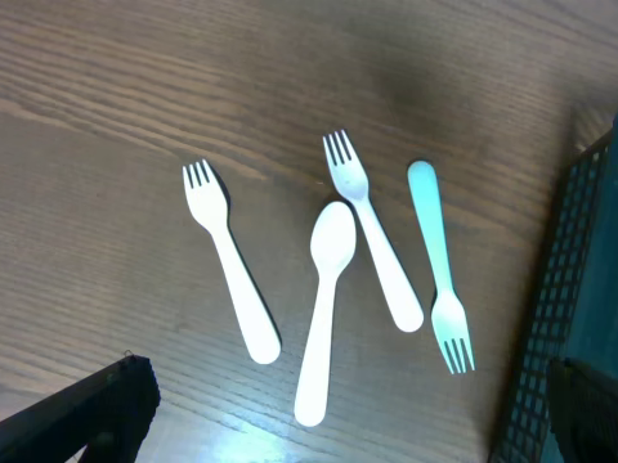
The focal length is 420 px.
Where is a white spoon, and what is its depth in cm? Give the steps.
Pixel: (334, 233)
Edges: (310, 426), (338, 202)
Size in the image = √((338 − 310)² + (426 − 202)²) = 226 px
True size ≈ 16.3 cm
Distance from the camera = focal length × true size / size in the image = 420 × 16.3 / 226 = 30.3 cm
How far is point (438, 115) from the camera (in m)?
0.34
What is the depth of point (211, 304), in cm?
30.4
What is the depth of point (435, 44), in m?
0.35
